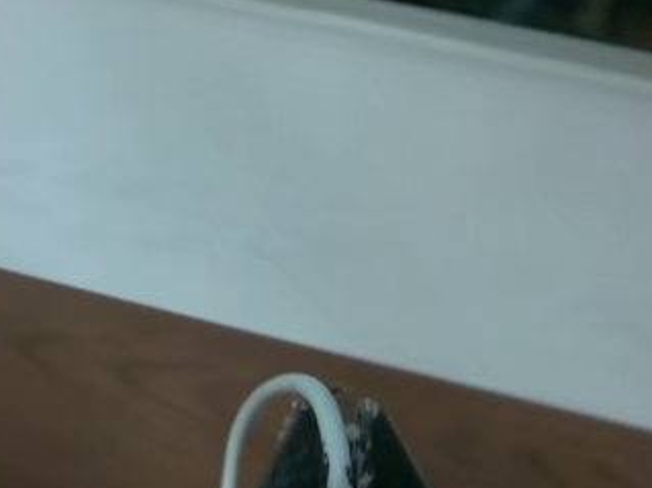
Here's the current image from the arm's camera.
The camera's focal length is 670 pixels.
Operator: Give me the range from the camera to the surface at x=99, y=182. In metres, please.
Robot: 0.705
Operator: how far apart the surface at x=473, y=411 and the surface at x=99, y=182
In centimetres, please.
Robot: 46.8
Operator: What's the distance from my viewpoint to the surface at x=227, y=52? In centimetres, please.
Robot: 60.6
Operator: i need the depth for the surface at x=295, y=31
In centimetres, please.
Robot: 58.7
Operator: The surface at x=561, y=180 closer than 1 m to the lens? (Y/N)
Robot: Y
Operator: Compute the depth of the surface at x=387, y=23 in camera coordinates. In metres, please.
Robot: 0.576
